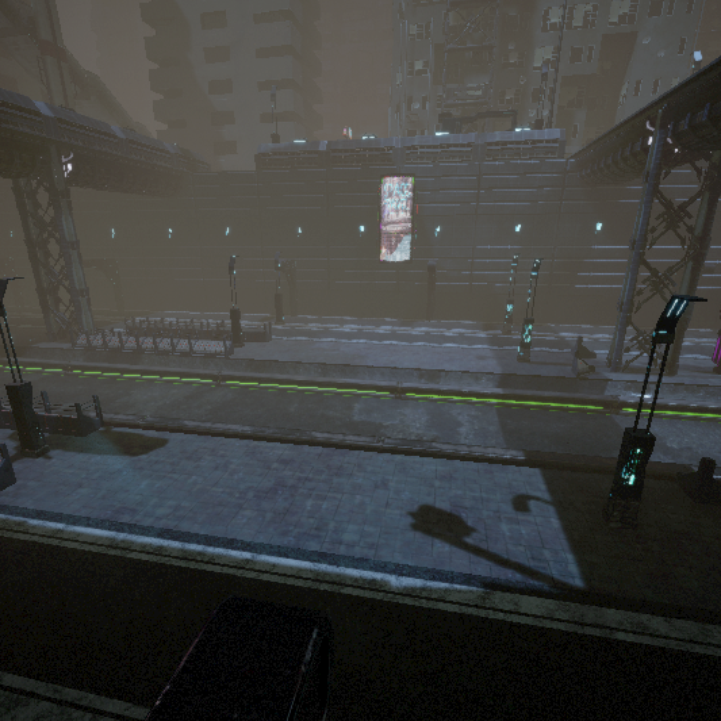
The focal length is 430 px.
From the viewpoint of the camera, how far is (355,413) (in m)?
20.3

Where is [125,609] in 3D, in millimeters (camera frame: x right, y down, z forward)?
(-4556, 4821, 7940)

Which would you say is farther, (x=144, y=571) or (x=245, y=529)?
(x=245, y=529)

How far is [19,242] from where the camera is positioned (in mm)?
43101

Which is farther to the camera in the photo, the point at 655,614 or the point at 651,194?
the point at 651,194

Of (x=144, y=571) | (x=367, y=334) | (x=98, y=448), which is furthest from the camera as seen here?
(x=367, y=334)

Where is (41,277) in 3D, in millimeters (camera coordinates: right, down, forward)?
(-21028, -5337, 28162)

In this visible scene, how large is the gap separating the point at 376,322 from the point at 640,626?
29.7 metres

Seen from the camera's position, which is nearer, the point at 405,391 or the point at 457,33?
the point at 405,391

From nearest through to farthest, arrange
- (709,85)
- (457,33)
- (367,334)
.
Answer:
(709,85) → (367,334) → (457,33)

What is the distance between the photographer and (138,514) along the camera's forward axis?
35.5 feet

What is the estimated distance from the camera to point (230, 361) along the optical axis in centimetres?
2551

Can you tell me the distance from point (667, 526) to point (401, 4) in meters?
54.5

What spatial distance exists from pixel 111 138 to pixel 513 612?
35.0 meters

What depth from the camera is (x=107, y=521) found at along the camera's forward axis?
10525 millimetres

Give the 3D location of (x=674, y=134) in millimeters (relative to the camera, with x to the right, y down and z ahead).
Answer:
(12917, -9248, 18909)

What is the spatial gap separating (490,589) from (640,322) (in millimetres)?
33118

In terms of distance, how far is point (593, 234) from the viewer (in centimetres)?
3370

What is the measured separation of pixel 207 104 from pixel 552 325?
44.1 metres

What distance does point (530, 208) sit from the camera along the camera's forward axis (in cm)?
3380

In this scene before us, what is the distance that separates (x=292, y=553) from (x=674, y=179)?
36387 mm

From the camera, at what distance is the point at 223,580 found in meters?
8.69

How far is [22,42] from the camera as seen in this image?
39.1 metres
